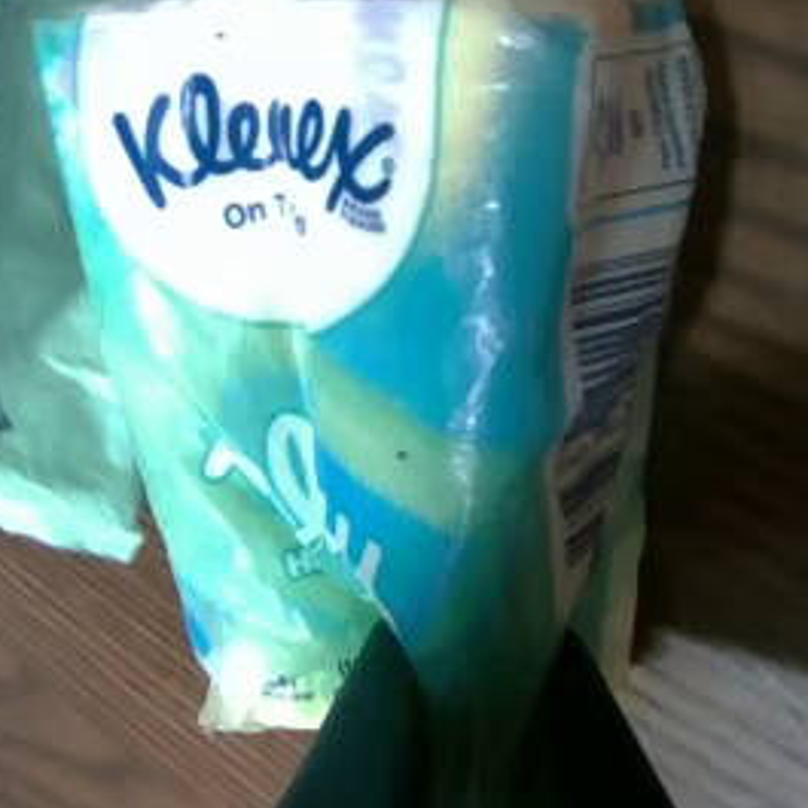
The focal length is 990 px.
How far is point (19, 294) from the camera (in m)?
0.102
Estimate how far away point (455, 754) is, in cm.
6.6
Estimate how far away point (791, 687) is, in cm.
9.8
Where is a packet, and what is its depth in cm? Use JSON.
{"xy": [382, 144], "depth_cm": 7.0}
